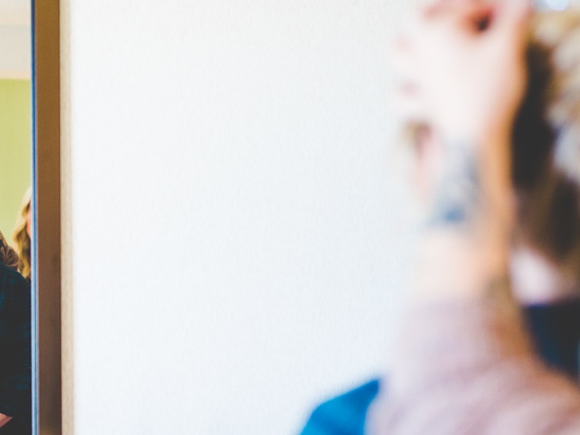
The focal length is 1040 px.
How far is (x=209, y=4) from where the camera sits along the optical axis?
1898mm

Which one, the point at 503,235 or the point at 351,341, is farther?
the point at 351,341

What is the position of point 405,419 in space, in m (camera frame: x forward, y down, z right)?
(0.54, 0.11, 0.06)

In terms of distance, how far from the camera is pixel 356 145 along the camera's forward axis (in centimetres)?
195

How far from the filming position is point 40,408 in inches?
69.8

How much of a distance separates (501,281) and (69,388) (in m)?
1.39

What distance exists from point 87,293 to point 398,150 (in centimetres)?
128

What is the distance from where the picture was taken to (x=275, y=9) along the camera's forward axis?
6.32 ft

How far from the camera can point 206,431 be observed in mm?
1859

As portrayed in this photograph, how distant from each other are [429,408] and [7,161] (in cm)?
139

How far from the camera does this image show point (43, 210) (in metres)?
1.79

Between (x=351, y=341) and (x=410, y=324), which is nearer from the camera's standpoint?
(x=410, y=324)

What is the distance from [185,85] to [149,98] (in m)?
0.07

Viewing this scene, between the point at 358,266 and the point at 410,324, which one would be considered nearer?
the point at 410,324

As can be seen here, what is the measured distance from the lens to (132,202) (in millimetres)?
1849

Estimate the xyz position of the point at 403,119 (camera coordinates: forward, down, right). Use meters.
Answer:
(0.61, -0.06, 0.07)

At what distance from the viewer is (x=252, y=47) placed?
1.91 metres

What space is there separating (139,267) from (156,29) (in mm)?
426

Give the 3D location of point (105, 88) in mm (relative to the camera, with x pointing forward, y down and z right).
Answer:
(1843, -227, -327)

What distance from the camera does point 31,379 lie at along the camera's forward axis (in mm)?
1785

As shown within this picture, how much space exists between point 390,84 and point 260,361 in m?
0.58
